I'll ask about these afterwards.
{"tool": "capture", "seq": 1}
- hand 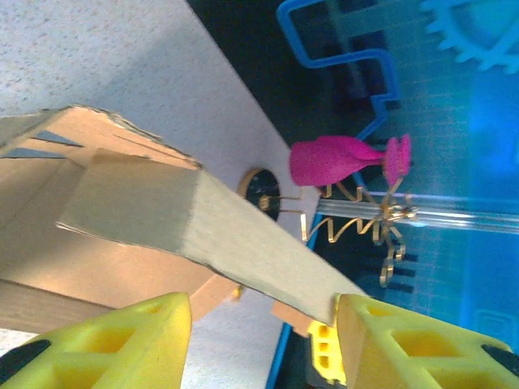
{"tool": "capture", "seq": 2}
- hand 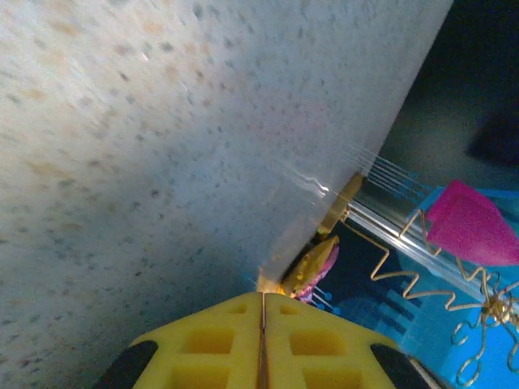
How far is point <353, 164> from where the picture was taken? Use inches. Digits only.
17.4
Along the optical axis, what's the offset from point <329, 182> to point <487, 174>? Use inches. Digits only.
7.4
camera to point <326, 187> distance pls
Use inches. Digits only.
14.4
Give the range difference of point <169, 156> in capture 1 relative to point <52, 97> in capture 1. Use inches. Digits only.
-8.5
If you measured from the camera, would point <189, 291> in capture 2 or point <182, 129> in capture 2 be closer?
point <182, 129> in capture 2
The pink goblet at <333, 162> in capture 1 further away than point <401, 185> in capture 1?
No
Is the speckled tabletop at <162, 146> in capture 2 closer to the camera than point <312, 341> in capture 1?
Yes
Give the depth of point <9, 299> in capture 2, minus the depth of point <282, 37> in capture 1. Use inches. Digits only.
-18.1
